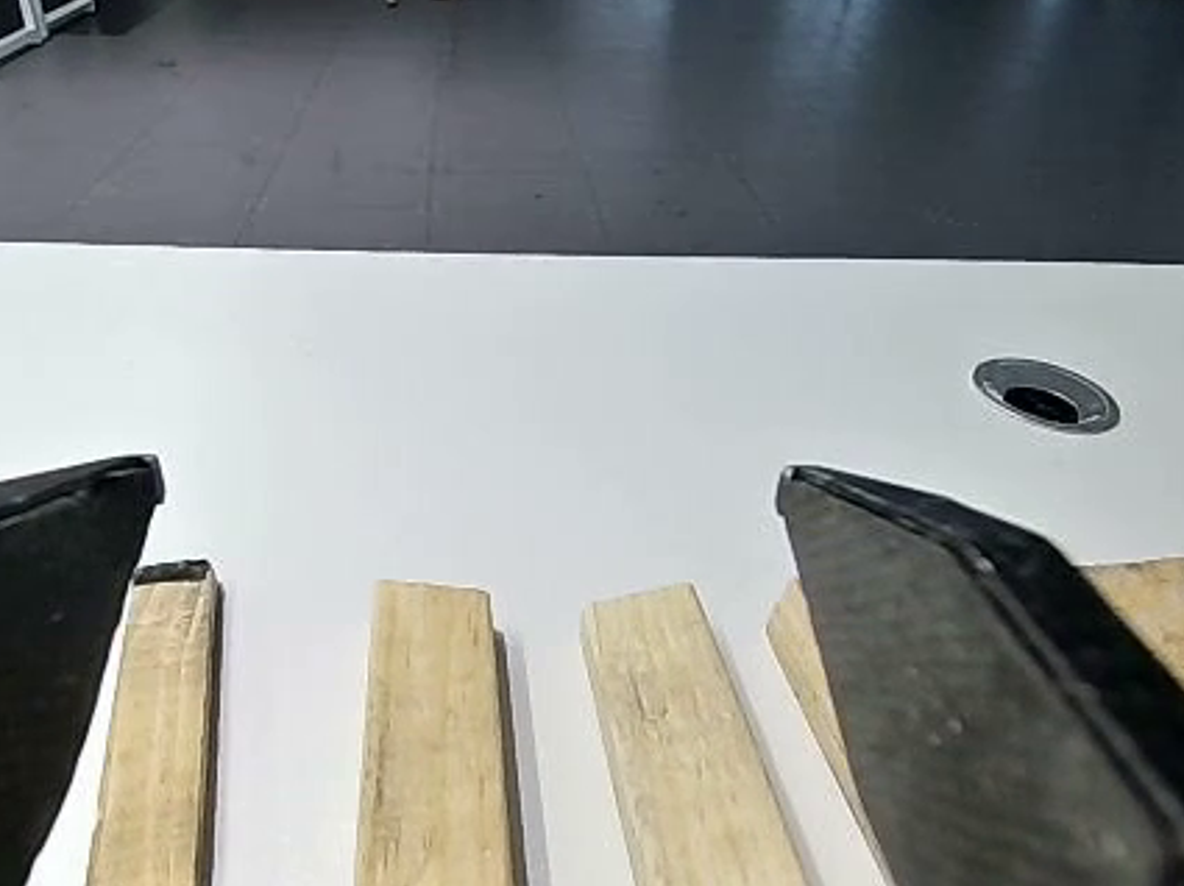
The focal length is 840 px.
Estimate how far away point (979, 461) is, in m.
0.342
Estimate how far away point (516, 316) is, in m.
0.420
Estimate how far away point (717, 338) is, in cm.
41.1
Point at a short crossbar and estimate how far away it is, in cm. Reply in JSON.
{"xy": [149, 803], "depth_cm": 20.3}
